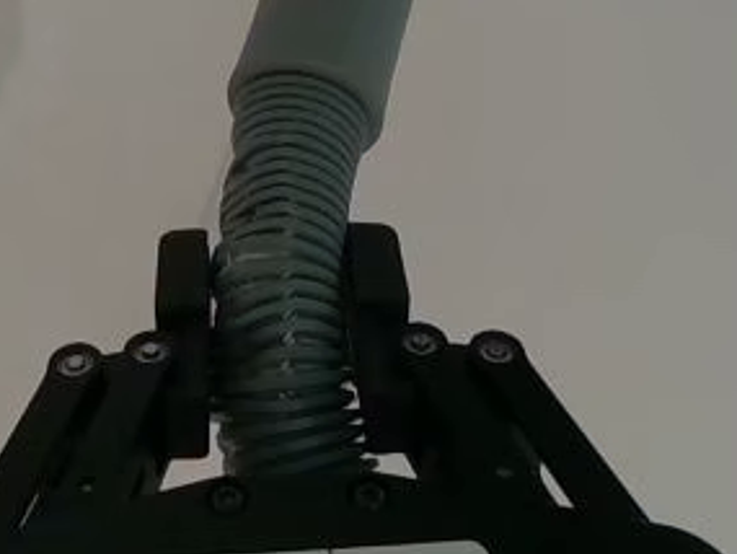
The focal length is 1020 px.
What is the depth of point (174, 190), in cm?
33.4
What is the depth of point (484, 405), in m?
0.142
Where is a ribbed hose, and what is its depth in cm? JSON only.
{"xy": [290, 420], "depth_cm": 15.0}
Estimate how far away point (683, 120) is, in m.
0.354
